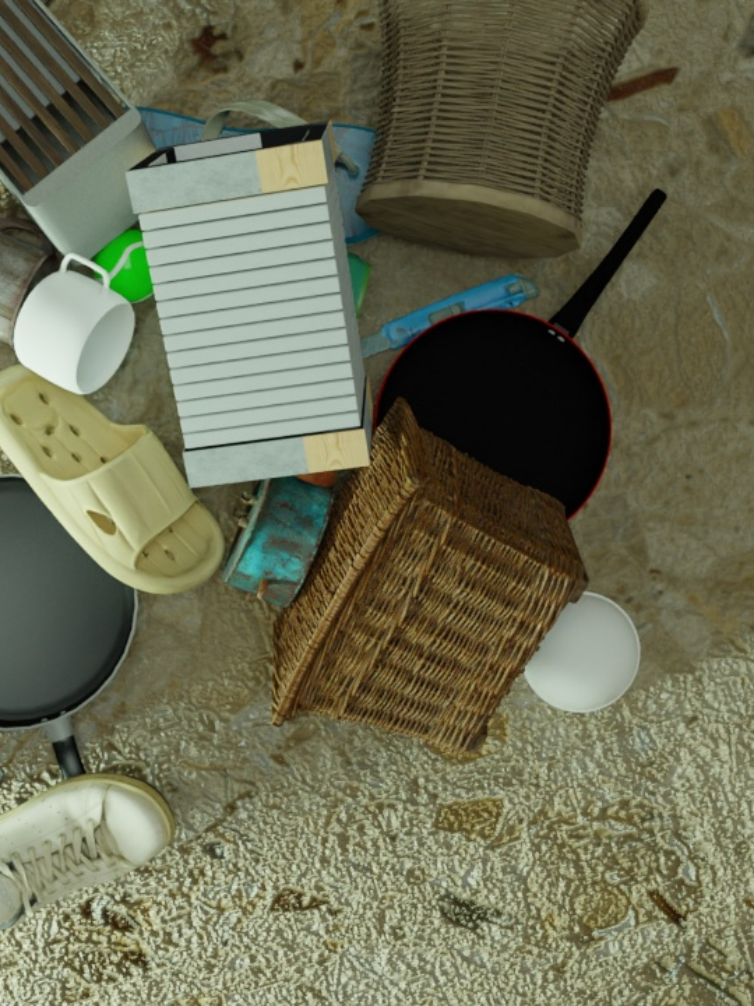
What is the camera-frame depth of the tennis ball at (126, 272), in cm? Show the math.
Opposite edges: (112, 239), (150, 297)
Real size across the view ~ 6.1 cm
Size in the image = sqrt((150 - 112)**2 + (297 - 239)**2) = 69 px
Focal length ~ 1280 px
Distance from the camera = focal length * real size / size in the image = 1280 * 6.1 / 69 = 113.2 cm
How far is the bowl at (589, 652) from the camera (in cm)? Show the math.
Opposite edges: (620, 605), (553, 707)
Real size across the view ~ 10.9 cm
Size in the image = sqrt((620 - 553)**2 + (707 - 605)**2) = 122 px
Distance from the camera = focal length * real size / size in the image = 1280 * 10.9 / 122 = 114.4 cm
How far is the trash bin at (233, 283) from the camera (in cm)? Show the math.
Opposite edges: (228, 136), (274, 477)
Real size across the view ~ 27.3 cm
Size in the image = sqrt((274 - 228)**2 + (477 - 136)**2) = 344 px
Distance from the camera = focal length * real size / size in the image = 1280 * 27.3 / 344 = 101.6 cm
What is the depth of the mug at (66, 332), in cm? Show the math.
Opposite edges: (111, 272), (43, 378)
Real size across the view ~ 10.7 cm
Size in the image = sqrt((111 - 43)**2 + (378 - 272)**2) = 126 px
Distance from the camera = focal length * real size / size in the image = 1280 * 10.7 / 126 = 108.7 cm
